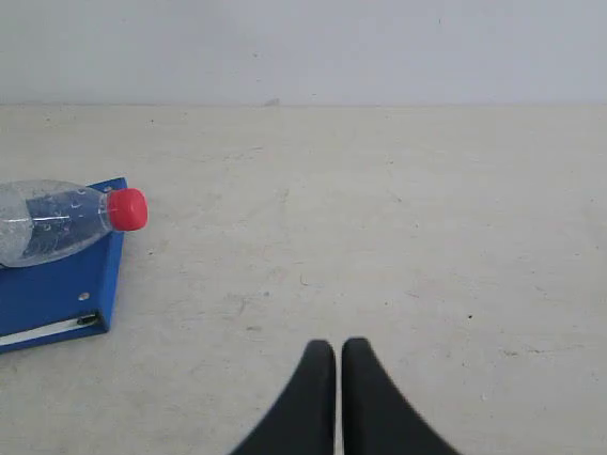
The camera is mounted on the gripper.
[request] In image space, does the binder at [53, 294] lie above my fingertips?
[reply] yes
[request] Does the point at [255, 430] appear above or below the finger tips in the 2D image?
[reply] below
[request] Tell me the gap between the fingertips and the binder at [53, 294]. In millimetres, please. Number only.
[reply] 334
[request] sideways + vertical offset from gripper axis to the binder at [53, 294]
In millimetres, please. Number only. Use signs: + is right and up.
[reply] (-203, -102)
